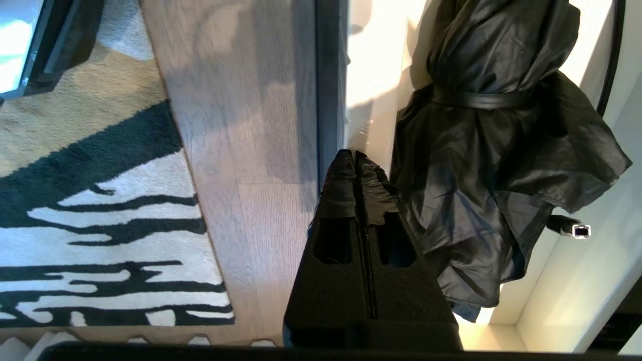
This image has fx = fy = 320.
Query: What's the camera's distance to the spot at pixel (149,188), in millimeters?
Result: 619 mm
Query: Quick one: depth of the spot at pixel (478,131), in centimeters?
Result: 18.8 cm
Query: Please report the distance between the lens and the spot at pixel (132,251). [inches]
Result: 27.7 in
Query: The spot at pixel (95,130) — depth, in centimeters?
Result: 55.9 cm
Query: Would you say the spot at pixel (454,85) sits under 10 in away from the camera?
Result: yes
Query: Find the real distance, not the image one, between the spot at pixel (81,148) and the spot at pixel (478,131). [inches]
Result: 25.6 in
